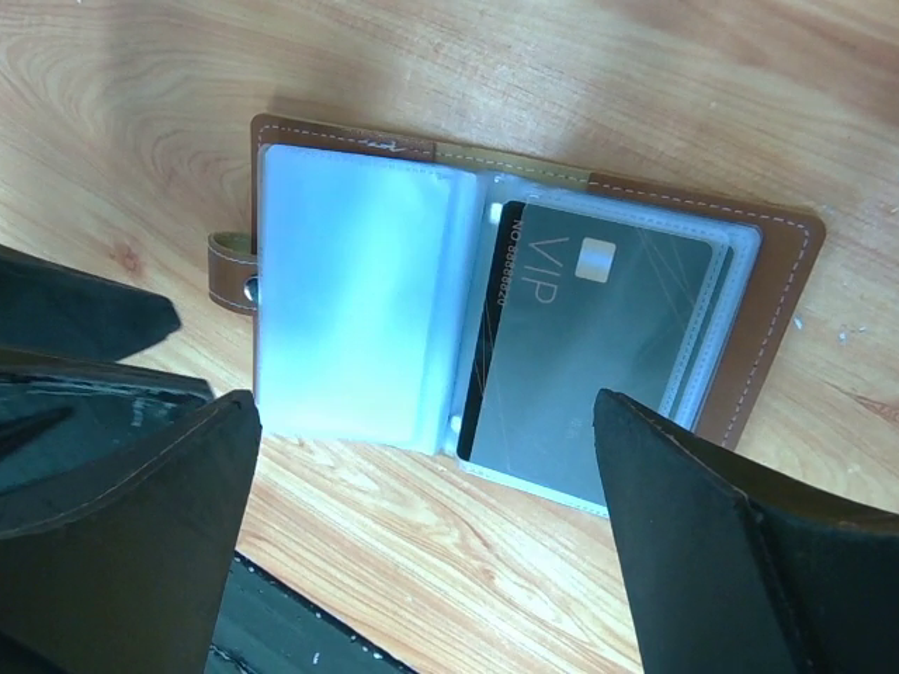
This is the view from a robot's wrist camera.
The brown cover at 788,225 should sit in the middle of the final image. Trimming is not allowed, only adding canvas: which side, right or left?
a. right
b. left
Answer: a.
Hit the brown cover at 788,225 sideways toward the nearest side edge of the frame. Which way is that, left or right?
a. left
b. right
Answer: b.
